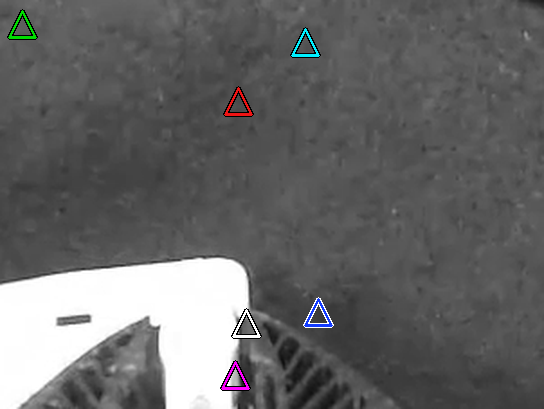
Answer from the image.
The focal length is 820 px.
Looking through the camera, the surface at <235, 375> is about 13 cm away.
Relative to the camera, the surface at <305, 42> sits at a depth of 18 cm.
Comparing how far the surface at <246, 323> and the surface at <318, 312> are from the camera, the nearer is the surface at <246, 323>.
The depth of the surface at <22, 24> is 17 cm.
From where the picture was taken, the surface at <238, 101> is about 17 cm away.
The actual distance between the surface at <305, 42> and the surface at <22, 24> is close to 6 cm.
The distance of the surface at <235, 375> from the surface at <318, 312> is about 4 cm.
